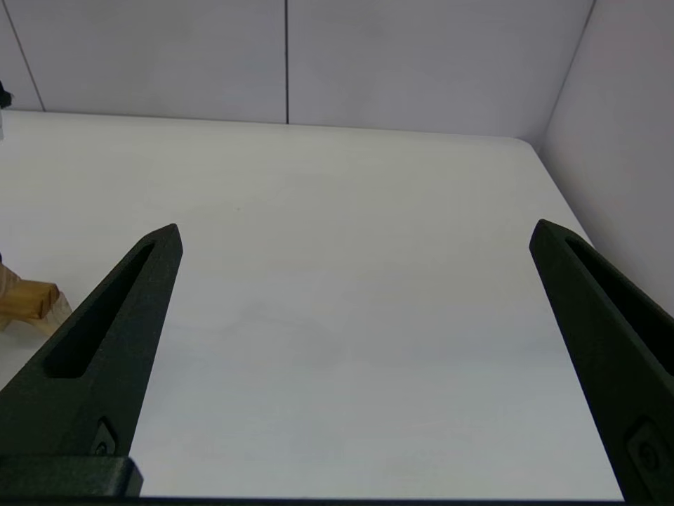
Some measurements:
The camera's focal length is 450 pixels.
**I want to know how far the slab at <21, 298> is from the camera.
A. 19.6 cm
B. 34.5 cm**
B

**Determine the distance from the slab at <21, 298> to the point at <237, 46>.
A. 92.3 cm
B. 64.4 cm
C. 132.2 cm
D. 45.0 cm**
D

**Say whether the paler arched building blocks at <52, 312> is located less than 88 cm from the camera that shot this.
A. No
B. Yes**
B

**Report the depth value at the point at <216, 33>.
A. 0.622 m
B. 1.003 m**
A

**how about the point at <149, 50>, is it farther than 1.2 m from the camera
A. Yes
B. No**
B

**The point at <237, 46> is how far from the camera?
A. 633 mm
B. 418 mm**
A

